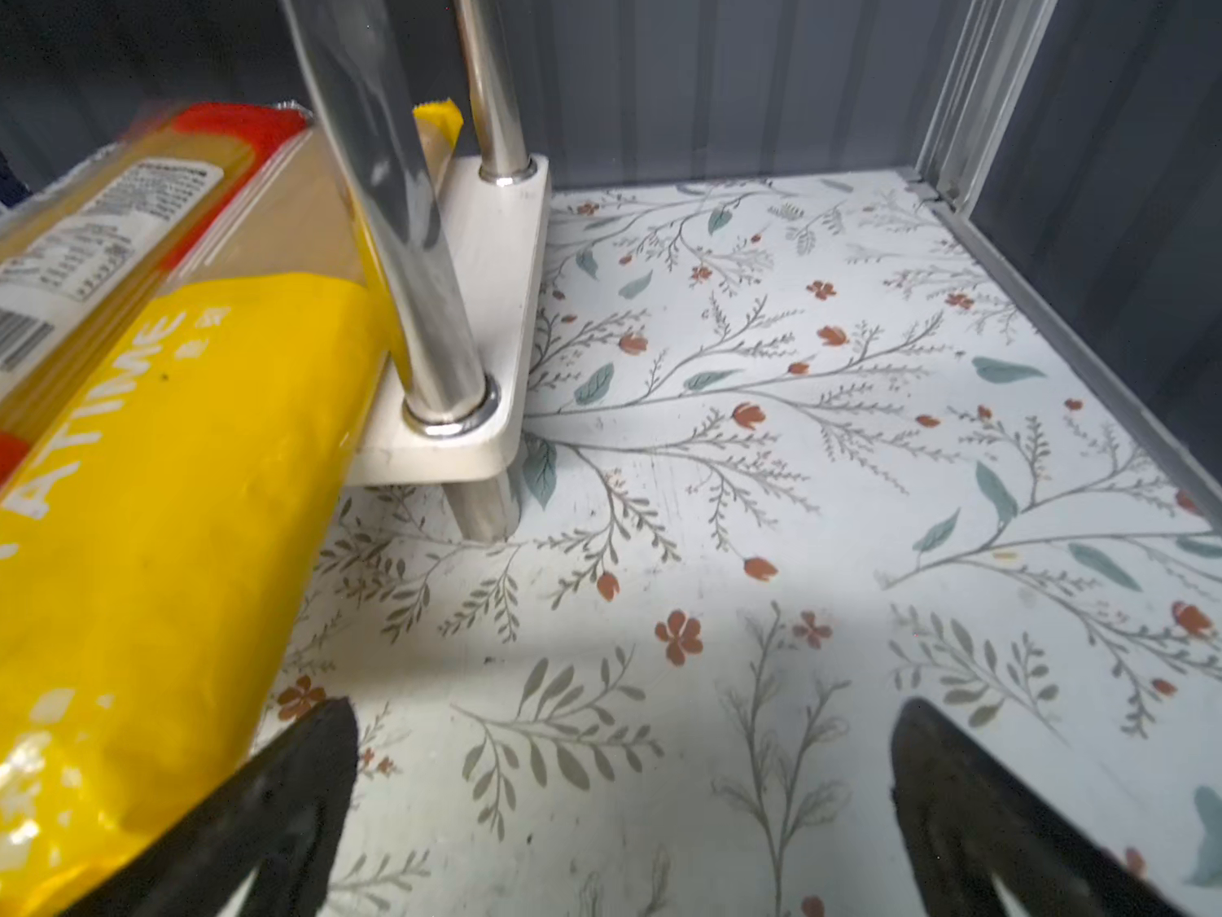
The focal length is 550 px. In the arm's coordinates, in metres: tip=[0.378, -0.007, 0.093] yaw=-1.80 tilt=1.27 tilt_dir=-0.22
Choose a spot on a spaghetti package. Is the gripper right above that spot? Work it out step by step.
Spaghetti package: at (73, 670)
Spot straight below the gripper: (623, 837)
Offset right in the image ≈ -0.094 m
Offset up in the image ≈ 0.007 m
Image right, in the arm's axes = (cos(yaw), sin(yaw)) = (cos(-1.80), sin(-1.80)) = (-0.227, -0.974)
Image up, in the arm's axes = (-sin(yaw), cos(yaw)) = (0.974, -0.227)
Move = offset right × image right + offset up × image up = -0.094 × (-0.227, -0.974) + 0.007 × (0.974, -0.227) = (0.028, 0.090) m
New position = tip + move = (0.378, -0.007) + (0.028, 0.090) = (0.406, 0.083) m
Distance to move = √(0.028² + 0.090²) = 0.094 m
Lined up (within 0.02 m)? 0.094 ≥ 0.02, so no
